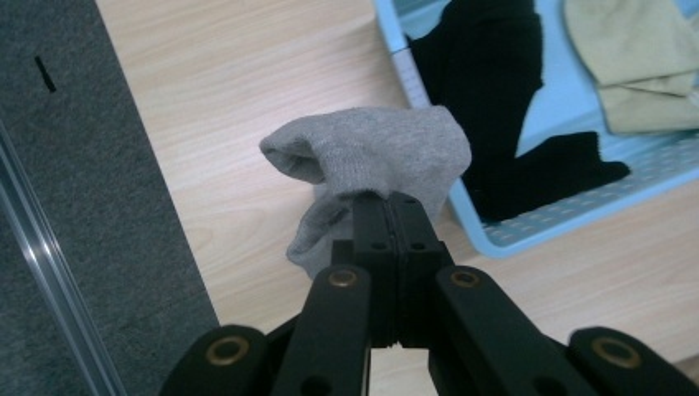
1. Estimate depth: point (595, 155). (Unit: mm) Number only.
294
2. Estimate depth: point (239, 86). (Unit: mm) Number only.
300
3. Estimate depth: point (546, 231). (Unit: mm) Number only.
227
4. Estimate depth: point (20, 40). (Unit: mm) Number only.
958
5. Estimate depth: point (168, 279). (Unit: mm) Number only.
1001
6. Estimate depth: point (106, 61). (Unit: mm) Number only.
963
